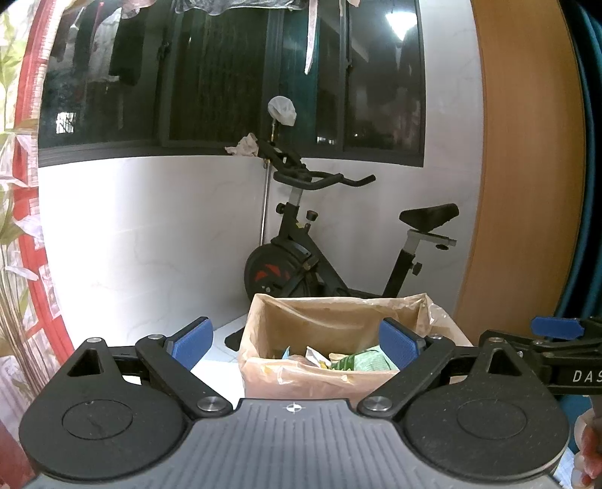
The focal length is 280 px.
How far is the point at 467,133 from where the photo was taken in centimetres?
100.1

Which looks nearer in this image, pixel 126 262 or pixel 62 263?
pixel 62 263

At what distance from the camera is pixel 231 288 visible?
159.5 cm

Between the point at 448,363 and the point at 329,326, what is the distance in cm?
38.9

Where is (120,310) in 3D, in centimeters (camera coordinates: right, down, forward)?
(-76.6, 25.1, 103.2)

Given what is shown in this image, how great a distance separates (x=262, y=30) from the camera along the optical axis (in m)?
1.51

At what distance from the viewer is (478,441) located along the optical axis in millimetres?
39

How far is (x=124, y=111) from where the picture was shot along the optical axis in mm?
982

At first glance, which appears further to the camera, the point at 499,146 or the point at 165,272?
the point at 165,272

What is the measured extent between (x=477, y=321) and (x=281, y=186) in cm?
130.6

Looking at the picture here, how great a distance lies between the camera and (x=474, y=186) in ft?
3.41

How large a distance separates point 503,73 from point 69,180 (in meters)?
1.41

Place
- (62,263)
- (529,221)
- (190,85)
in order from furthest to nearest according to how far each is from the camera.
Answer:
(190,85), (62,263), (529,221)

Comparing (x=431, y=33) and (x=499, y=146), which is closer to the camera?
(x=499, y=146)

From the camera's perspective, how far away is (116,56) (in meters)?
0.85

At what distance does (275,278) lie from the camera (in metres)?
1.43

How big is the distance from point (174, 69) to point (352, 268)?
1447 millimetres

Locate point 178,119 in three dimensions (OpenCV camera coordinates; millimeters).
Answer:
(-601, -687, 1225)

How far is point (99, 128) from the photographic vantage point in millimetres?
907

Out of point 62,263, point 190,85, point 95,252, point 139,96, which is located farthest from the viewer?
point 190,85

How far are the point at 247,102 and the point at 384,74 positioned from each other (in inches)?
33.71

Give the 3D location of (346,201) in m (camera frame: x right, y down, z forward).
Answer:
(0.262, -0.268, 1.427)

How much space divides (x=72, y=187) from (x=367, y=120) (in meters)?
1.43
